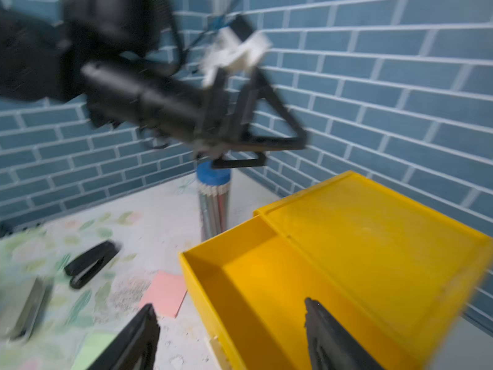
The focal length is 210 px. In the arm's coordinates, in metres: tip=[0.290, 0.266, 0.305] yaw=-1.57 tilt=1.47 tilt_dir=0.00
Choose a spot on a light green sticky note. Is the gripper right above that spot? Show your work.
Light green sticky note: pixel (98, 339)
Spot straight below the gripper: below the image
Gap right in the image ≈ -0.213 m
Gap up in the image ≈ 0.115 m
Image right, in the arm's axes = (cos(yaw), sin(yaw)) = (cos(-1.57), sin(-1.57)) = (0.001, -1.000)
Image up, in the arm's axes = (-sin(yaw), cos(yaw)) = (1.000, 0.001)
Move = gap right · image right + gap up · image up = -0.213 · (0.001, -1.000) + 0.115 · (1.000, 0.001) = (0.115, 0.213) m
New position = tip + move = (0.290, 0.266) + (0.115, 0.213) = (0.405, 0.479) m
Length of the move = √(0.115² + 0.213²) = 0.242 m
Lined up (within 0.02 m)? 0.242 ≥ 0.02, so no
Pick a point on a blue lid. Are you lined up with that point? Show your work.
Blue lid: pixel (213, 178)
Spot straight below the gripper: below the image
Gap right in the image ≈ -0.027 m
Gap up in the image ≈ 0.272 m
Image right, in the arm's axes = (cos(yaw), sin(yaw)) = (cos(-1.57), sin(-1.57)) = (0.001, -1.000)
Image up, in the arm's axes = (-sin(yaw), cos(yaw)) = (1.000, 0.001)
Move = gap right · image right + gap up · image up = -0.027 · (0.001, -1.000) + 0.272 · (1.000, 0.001) = (0.272, 0.027) m
New position = tip + move = (0.290, 0.266) + (0.272, 0.027) = (0.562, 0.293) m
Length of the move = √(0.272² + 0.027²) = 0.273 m
Lined up (within 0.02 m)? 0.273 ≥ 0.02, so no
